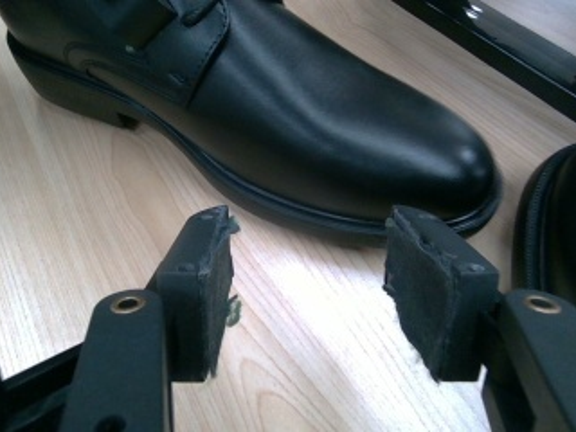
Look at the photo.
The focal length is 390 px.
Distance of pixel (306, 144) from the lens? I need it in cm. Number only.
15.8

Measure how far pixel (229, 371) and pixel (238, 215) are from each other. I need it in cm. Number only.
7.6

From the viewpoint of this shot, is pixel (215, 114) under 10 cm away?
no

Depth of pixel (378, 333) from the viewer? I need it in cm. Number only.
17.0

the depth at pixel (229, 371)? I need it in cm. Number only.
16.6

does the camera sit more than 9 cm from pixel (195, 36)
yes

